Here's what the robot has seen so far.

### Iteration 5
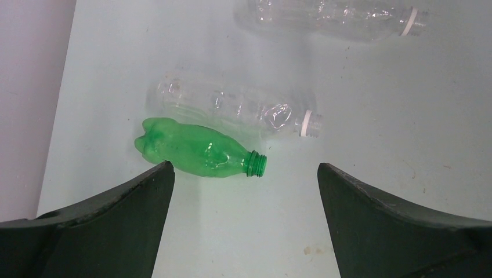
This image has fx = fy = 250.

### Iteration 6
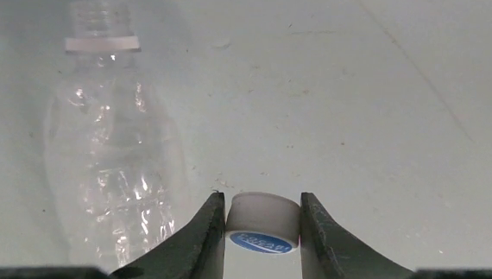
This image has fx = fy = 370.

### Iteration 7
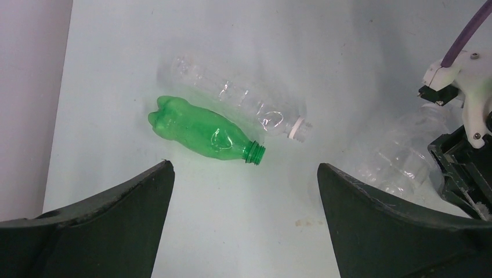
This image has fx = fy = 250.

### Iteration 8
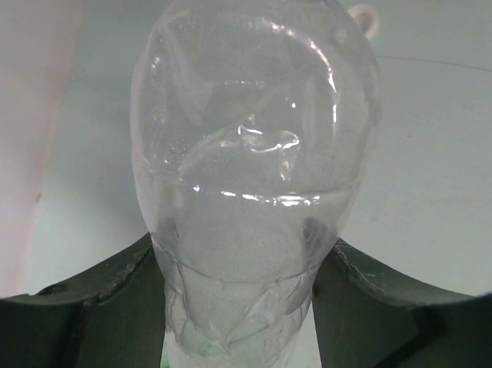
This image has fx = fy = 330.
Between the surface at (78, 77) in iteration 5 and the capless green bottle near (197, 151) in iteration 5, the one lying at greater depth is the surface at (78, 77) in iteration 5.
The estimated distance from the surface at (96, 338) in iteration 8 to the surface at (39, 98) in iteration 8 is sixty-two centimetres.
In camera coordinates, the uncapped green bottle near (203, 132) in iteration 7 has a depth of thirty-two centimetres.
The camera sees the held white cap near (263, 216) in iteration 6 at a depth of thirteen centimetres.
